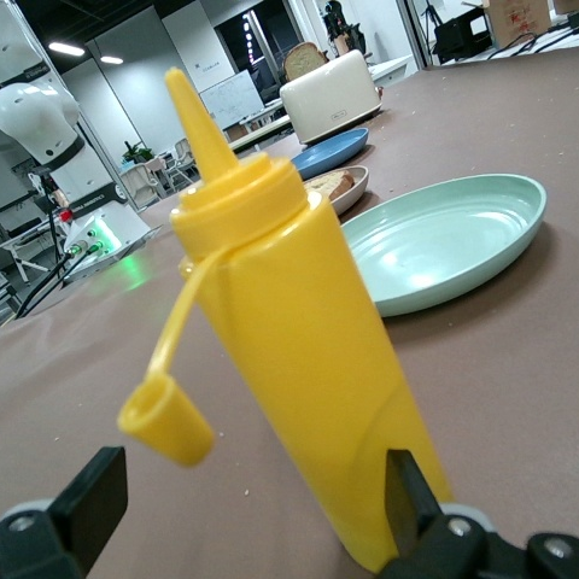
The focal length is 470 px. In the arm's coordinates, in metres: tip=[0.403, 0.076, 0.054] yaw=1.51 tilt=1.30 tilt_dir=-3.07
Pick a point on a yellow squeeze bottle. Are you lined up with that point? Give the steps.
Yellow squeeze bottle: pixel (269, 268)
Spot straight below the gripper: (329, 564)
Gap right in the image ≈ 0.040 m, after correcting for the viewing angle (in raw pixels, the point is left of the landing spot)
Gap up in the image ≈ -0.020 m, after correcting for the viewing angle (in raw pixels, the point is above the landing spot)
Image right, in the arm's axes = (cos(yaw), sin(yaw)) = (cos(1.51), sin(1.51)) = (0.061, 0.998)
Image up, in the arm's axes = (-sin(yaw), cos(yaw)) = (-0.998, 0.061)
Move = gap right × image right + gap up × image up = 0.040 × (0.061, 0.998) + (-0.020) × (-0.998, 0.061) = (0.022, 0.039) m
Target = tip + move = (0.403, 0.076) + (0.022, 0.039) = (0.425, 0.115) m
Length of the move = √(0.022² + 0.039²) = 0.045 m
Lined up (within 0.02 m)? 0.045 ≥ 0.02, so no
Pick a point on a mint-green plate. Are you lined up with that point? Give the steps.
Mint-green plate: pixel (436, 241)
Spot straight below the gripper: (329, 564)
Gap right in the image ≈ 0.123 m
Gap up in the image ≈ 0.246 m
Image right, in the arm's axes = (cos(yaw), sin(yaw)) = (cos(1.51), sin(1.51)) = (0.061, 0.998)
Image up, in the arm's axes = (-sin(yaw), cos(yaw)) = (-0.998, 0.061)
Move = gap right × image right + gap up × image up = 0.123 × (0.061, 0.998) + 0.246 × (-0.998, 0.061) = (-0.238, 0.138) m
Target = tip + move = (0.403, 0.076) + (-0.238, 0.138) = (0.165, 0.214) m
Length of the move = √((-0.238)² + 0.138²) = 0.275 m
Lined up (within 0.02 m)? 0.275 ≥ 0.02, so no
